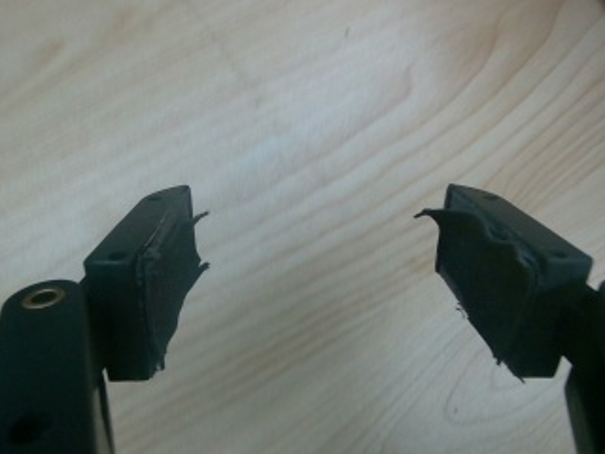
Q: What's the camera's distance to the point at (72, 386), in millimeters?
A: It's 54 mm away.
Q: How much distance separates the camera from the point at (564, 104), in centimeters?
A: That's 18.8 cm.
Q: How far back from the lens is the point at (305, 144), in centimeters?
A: Roughly 17.7 cm from the viewpoint.
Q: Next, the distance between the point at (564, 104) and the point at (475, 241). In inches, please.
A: Somewhere around 5.3 in.
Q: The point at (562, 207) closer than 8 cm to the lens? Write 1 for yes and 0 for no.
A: 0
